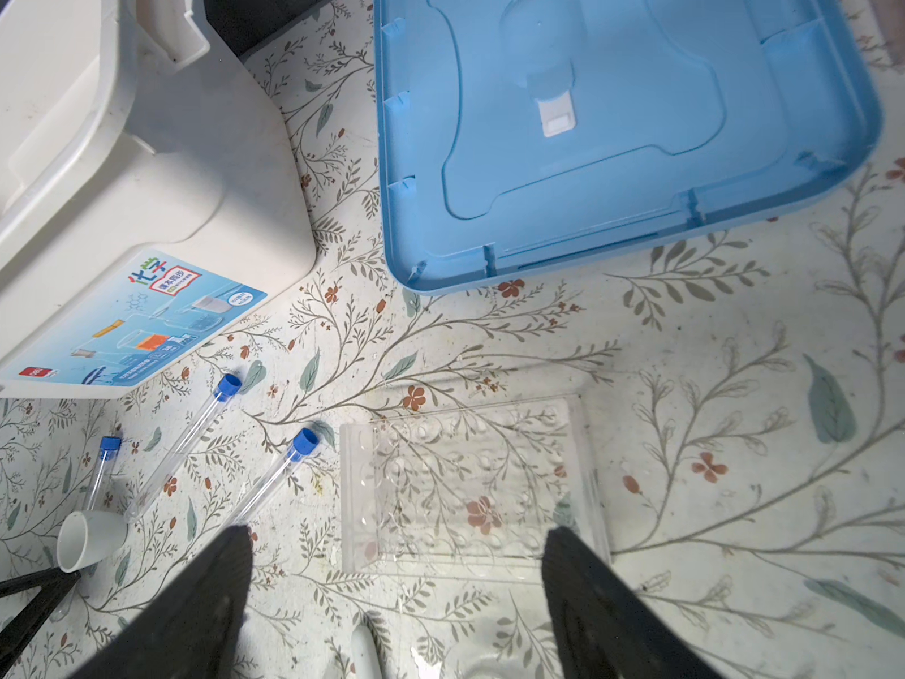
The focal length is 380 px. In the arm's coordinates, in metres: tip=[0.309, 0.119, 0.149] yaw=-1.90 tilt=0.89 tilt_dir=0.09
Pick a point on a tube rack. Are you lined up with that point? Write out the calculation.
Tube rack: pixel (461, 471)
Spot straight below the gripper: (504, 501)
Gap right in the picture ≈ -0.024 m
Gap up in the picture ≈ 0.014 m
Picture right, in the arm's axes = (cos(yaw), sin(yaw)) = (cos(-1.90), sin(-1.90)) = (-0.323, -0.946)
Picture up, in the arm's axes = (-sin(yaw), cos(yaw)) = (0.946, -0.323)
Move = gap right × picture right + gap up × picture up = -0.024 × (-0.323, -0.946) + 0.014 × (0.946, -0.323) = (0.021, 0.018) m
New position = tip + move = (0.309, 0.119) + (0.021, 0.018) = (0.330, 0.137) m
Length of the move = √(0.021² + 0.018²) = 0.028 m
Lined up (within 0.02 m)? 0.028 ≥ 0.02, so no
